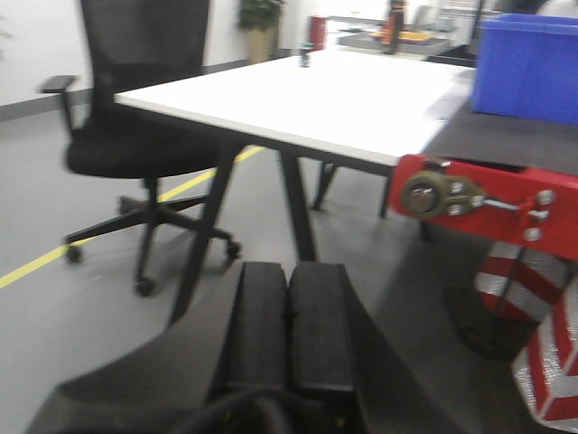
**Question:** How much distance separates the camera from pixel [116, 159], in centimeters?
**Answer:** 147cm

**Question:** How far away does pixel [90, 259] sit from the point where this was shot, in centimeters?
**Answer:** 180cm

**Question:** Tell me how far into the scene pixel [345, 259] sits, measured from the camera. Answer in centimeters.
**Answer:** 189cm

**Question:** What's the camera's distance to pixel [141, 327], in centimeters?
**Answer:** 146cm

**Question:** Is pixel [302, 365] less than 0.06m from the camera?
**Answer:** no

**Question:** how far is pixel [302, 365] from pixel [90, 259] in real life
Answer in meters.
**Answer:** 1.89m

